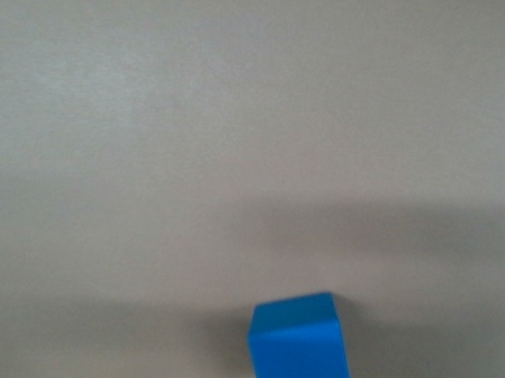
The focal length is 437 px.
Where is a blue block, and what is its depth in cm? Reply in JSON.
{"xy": [301, 352], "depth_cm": 23.0}
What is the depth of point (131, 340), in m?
0.283
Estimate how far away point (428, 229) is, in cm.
26.1
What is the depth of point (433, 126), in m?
0.249
